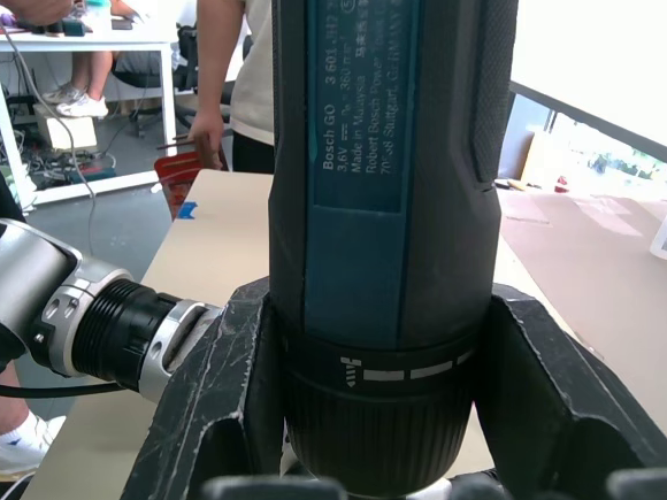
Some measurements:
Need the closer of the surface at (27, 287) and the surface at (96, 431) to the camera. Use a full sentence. Of the surface at (96, 431) and the surface at (27, 287), the one nearer the lens is the surface at (27, 287).
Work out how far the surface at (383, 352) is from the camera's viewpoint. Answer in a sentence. The camera's distance to the surface at (383, 352) comes out to 0.070 m.
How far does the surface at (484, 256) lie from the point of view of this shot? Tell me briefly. The depth at the surface at (484, 256) is 0.070 m.
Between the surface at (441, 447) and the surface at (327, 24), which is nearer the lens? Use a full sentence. Comparing the surface at (327, 24) and the surface at (441, 447), the smaller distance from the camera belongs to the surface at (327, 24).
